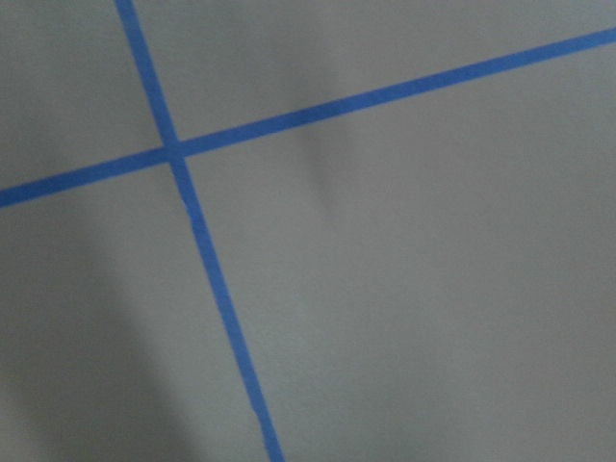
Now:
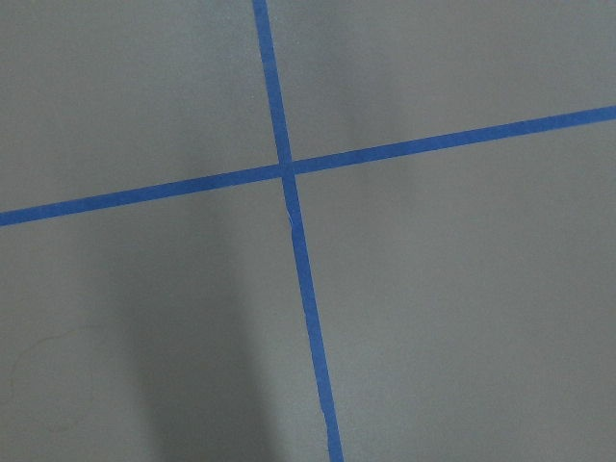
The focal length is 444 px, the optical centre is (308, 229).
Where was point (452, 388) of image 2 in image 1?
[454, 385]
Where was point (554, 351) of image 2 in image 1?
[548, 338]
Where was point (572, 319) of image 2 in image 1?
[564, 305]
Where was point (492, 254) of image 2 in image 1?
[486, 250]
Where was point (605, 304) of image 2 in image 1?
[594, 287]
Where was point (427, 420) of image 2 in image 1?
[432, 419]
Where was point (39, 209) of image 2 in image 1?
out of view
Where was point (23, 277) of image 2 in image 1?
out of view
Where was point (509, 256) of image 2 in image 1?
[503, 250]
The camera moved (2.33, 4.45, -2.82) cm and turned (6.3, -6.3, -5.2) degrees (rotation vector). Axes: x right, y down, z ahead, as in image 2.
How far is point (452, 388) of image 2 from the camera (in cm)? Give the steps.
Match in image 1: (454, 385)
Lens distortion: small
Without the rotation = (454, 385) rotated by (-6.3, 6.3, 5.2) degrees = (500, 467)
Parallax in y = 467 - 388 = 79 px
Pixels from centre = 467 - 229 = 238 px
Depth = (focal length * move down - pixels from centre * move ahead) / parallax = (444 * 4.45 - 238 * (-2.82)) / 79 = (1975.8 - (-671.16)) / 79 = 2646.96 / 79 = 33.5 cm
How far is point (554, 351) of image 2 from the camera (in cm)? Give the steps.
Match in image 1: (548, 338)
Lens distortion: small
Without the rotation = (548, 338) rotated by (-6.3, 6.3, 5.2) degrees = (612, 428)
Parallax in y = 428 - 351 = 77 px
Pixels from centre = 428 - 229 = 199 px
Depth = (focal length * move down - pixels from centre * move ahead) / parallax = (444 * 4.45 - 199 * (-2.82)) / 77 = (1975.8 - (-561.18)) / 77 = 2536.98 / 77 = 32.9 cm
